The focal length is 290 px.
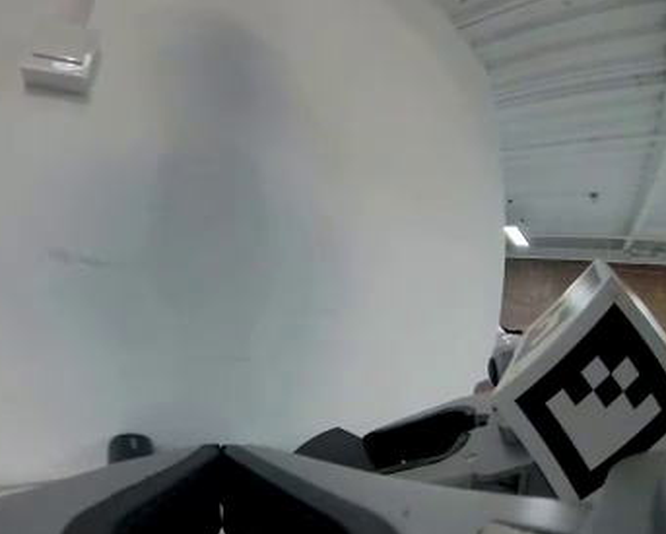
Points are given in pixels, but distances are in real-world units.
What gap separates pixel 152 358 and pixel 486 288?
4.693ft

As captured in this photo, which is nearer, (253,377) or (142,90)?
(142,90)

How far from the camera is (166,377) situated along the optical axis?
344 millimetres

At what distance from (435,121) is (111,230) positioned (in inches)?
40.77

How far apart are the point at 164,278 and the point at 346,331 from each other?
1.321 ft

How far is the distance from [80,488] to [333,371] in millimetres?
591

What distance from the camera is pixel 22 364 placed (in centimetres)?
19.9

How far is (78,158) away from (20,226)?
0.376 feet

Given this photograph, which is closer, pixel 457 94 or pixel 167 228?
pixel 167 228

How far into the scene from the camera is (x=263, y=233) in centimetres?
47.6

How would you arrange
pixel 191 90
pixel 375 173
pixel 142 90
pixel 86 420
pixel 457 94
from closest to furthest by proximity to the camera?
pixel 86 420
pixel 142 90
pixel 191 90
pixel 375 173
pixel 457 94

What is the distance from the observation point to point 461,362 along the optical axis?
1.200 m

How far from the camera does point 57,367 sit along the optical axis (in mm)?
233

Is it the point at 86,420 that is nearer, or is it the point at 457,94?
the point at 86,420

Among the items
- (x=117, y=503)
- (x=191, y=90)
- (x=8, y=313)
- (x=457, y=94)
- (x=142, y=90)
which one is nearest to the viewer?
(x=117, y=503)

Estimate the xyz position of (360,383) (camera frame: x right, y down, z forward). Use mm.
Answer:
(74, 269, 680)

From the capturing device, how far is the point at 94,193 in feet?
0.917

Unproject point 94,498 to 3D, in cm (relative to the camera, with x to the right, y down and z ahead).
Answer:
(-5.2, 5.6, 4.0)

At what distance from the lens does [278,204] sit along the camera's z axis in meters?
0.500

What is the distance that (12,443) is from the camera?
17.2cm

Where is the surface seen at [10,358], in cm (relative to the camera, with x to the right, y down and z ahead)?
(-36.2, 10.0, 18.9)

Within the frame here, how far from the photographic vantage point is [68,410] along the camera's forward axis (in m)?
0.236

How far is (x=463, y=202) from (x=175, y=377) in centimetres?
112.8
